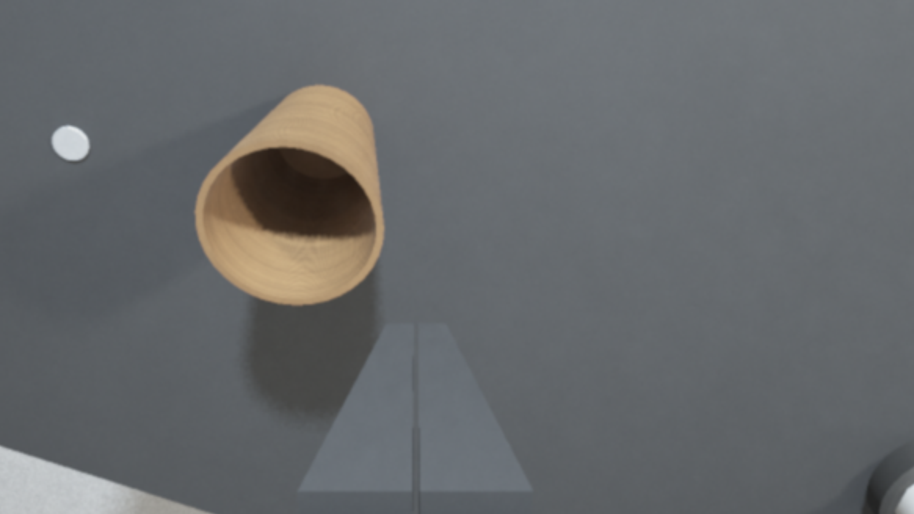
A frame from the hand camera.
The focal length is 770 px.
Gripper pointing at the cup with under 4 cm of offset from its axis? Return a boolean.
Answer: false
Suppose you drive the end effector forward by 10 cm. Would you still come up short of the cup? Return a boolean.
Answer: true
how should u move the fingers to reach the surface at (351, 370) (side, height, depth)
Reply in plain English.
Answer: 4.1 cm to the left, 19.3 cm down and 23.3 cm forward in the gripper frame.
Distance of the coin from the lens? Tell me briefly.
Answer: Around 40.8 cm.
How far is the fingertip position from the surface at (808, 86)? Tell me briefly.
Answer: roughly 29.9 cm
